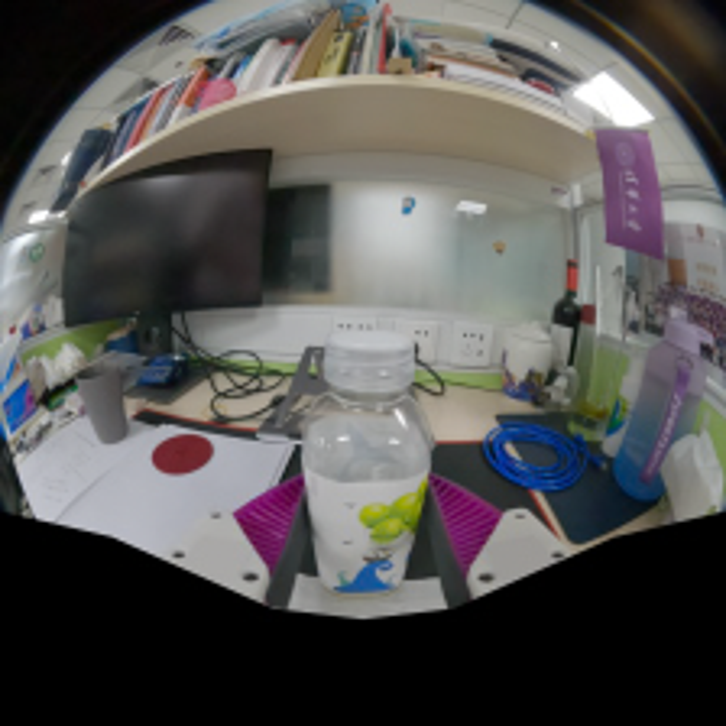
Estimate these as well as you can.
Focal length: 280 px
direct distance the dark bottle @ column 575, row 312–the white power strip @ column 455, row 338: 10.0in.
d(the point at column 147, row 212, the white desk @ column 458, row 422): 27.3in.
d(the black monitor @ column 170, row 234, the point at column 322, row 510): 21.7in.
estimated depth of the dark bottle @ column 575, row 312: 16.6in.
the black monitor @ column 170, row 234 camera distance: 15.8in.
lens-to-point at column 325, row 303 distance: 22.0in.
